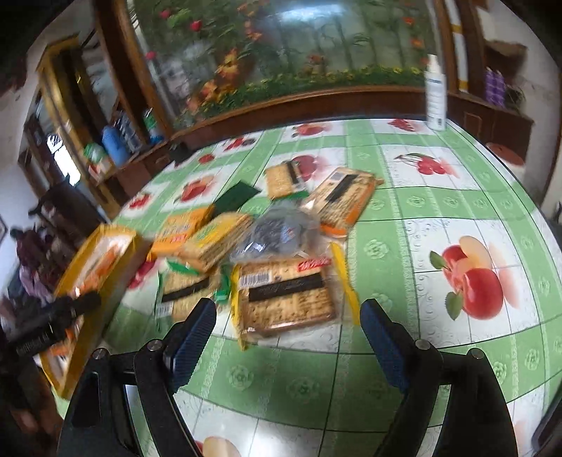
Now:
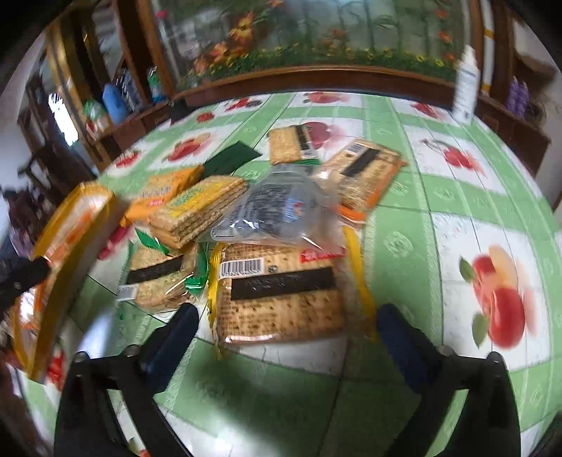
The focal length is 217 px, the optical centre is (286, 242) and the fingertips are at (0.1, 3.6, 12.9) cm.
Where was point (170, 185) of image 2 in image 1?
[188, 223]
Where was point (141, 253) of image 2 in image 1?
[171, 279]
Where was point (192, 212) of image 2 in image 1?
[213, 243]
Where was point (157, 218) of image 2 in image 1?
[184, 250]
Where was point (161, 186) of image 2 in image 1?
[179, 224]
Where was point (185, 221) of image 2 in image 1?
[208, 250]
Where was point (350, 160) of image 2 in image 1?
[332, 187]
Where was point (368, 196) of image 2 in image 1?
[347, 215]
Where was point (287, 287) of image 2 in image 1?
[289, 289]
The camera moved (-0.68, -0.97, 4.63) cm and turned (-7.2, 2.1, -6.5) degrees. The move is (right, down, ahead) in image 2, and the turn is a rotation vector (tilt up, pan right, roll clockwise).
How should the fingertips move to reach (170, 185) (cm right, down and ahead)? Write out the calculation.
Match in image 1: (188, 223)
Lens distortion: too large to triangulate
Depth ≈ 19.6 cm
Right of the camera ≈ -12.0 cm
Down from the camera ≈ -5.9 cm
From the fingertips = (right, down, depth) - fingertips = (-12.0, -5.9, 19.6) - (0.1, 3.6, 12.9) = (-12.1, -9.5, 6.7) cm
Between the fingers? no
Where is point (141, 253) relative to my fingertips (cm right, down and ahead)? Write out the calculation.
Match in image 1: (171, 279)
Lens distortion: too large to triangulate
Depth ≈ 15.3 cm
Right of the camera ≈ -12.3 cm
Down from the camera ≈ 0.9 cm
From the fingertips = (right, down, depth) - fingertips = (-12.3, 0.9, 15.3) - (0.1, 3.6, 12.9) = (-12.4, -2.7, 2.4) cm
Between the fingers? no
